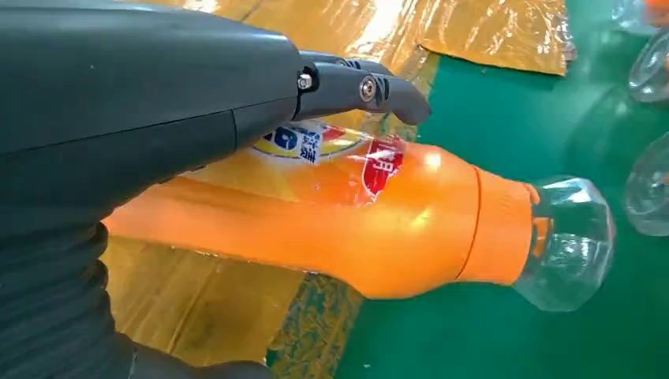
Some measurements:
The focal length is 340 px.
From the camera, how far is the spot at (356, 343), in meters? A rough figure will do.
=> 0.16m, roughly.
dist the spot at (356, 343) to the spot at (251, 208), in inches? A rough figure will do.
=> roughly 3in
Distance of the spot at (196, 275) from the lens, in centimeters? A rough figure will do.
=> Looks like 18cm.
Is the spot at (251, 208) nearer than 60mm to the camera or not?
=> no
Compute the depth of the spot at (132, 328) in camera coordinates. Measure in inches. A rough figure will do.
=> Maybe 7in.
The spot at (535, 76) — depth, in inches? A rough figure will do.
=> 11in, roughly.
